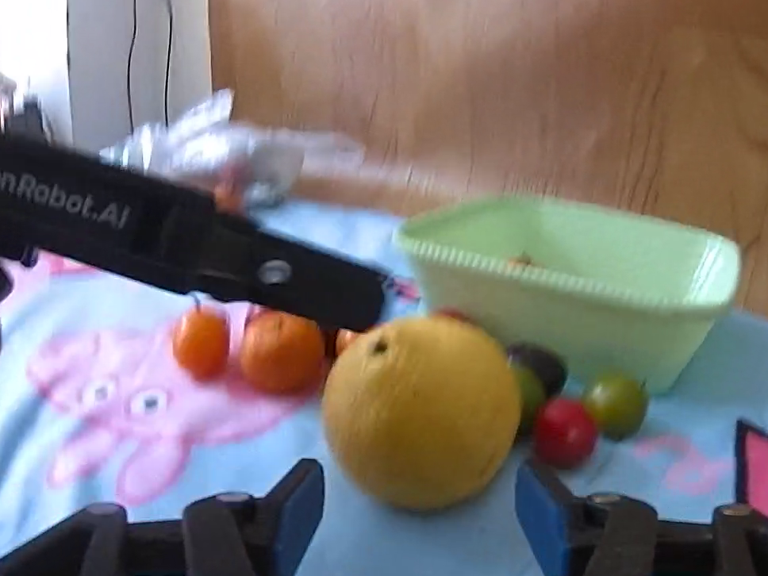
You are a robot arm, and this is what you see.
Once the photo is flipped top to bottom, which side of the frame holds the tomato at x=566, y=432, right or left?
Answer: right
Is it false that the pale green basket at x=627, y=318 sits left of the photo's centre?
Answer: yes
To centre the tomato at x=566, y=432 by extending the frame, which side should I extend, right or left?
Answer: right
